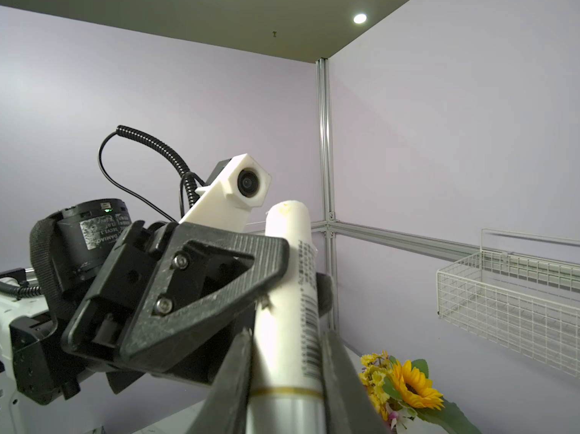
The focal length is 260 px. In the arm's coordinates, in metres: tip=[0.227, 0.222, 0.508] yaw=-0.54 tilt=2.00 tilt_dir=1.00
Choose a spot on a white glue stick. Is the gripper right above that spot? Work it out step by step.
White glue stick: pixel (287, 390)
Going straight down, the gripper lands at: (285, 346)
Error right in the picture ≈ 0.001 m
Error up in the picture ≈ -0.024 m
Picture right, in the arm's axes = (cos(yaw), sin(yaw)) = (cos(-0.54), sin(-0.54)) = (0.858, -0.514)
Picture up, in the arm's axes = (-sin(yaw), cos(yaw)) = (0.514, 0.858)
Move = error right × picture right + error up × picture up = 0.001 × (0.858, -0.514) + (-0.024) × (0.514, 0.858) = (-0.011, -0.021) m
New position = tip + move = (0.227, 0.222) + (-0.011, -0.021) = (0.216, 0.201) m
Distance to move = √((-0.011)² + (-0.021)²) = 0.024 m
Lined up (within 0.02 m)? 0.024 ≥ 0.02, so no
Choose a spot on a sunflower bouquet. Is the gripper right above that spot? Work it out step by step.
Sunflower bouquet: pixel (404, 396)
Going straight down, the gripper lands at: (285, 346)
Error right in the picture ≈ 0.151 m
Error up in the picture ≈ 0.254 m, after correcting for the viewing angle (in raw pixels, the point is below the landing spot)
Picture right, in the arm's axes = (cos(yaw), sin(yaw)) = (cos(-0.54), sin(-0.54)) = (0.858, -0.514)
Picture up, in the arm's axes = (-sin(yaw), cos(yaw)) = (0.514, 0.858)
Move = error right × picture right + error up × picture up = 0.151 × (0.858, -0.514) + 0.254 × (0.514, 0.858) = (0.260, 0.140) m
New position = tip + move = (0.227, 0.222) + (0.260, 0.140) = (0.487, 0.362) m
Distance to move = √(0.260² + 0.140²) = 0.295 m
Lined up (within 0.02 m)? 0.295 ≥ 0.02, so no
